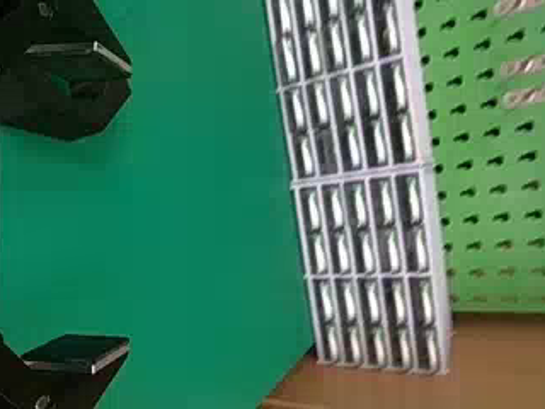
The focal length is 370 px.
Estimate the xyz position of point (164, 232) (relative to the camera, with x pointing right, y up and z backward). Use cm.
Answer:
(-11.3, -3.0, -40.0)

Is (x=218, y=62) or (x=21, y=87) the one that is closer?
(x=21, y=87)

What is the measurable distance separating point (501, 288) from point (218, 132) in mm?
558

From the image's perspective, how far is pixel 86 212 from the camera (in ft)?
1.08

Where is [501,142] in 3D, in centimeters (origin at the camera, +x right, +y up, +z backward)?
(39.4, 10.7, -59.8)

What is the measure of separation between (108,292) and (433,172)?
54.2 cm

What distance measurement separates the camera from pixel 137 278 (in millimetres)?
365

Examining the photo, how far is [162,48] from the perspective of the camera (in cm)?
42.9

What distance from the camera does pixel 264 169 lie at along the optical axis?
1.911 ft

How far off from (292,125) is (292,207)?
0.461 ft

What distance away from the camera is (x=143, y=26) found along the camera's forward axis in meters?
0.41

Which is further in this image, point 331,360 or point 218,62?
point 331,360

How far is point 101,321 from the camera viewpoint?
12.95 inches

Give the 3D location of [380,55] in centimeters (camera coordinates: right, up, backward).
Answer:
(16.4, 22.6, -54.4)

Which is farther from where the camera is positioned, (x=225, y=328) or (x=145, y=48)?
(x=225, y=328)

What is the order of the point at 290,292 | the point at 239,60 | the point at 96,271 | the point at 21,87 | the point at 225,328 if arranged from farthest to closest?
the point at 290,292, the point at 239,60, the point at 225,328, the point at 96,271, the point at 21,87

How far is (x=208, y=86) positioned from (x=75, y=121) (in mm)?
235

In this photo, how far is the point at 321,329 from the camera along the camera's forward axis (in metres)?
0.65

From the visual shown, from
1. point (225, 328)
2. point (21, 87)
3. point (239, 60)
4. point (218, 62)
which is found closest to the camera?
point (21, 87)

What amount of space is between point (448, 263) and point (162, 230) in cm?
52.9

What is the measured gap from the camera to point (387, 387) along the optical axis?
0.54 metres

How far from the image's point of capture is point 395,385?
54.2 cm

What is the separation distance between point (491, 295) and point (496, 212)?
155 millimetres
